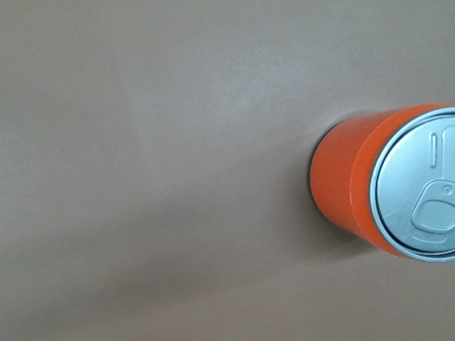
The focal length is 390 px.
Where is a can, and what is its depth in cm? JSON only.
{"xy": [418, 180], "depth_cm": 40.9}
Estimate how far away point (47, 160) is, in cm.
60.2
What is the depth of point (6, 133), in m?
0.593
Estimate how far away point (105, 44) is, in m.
0.567
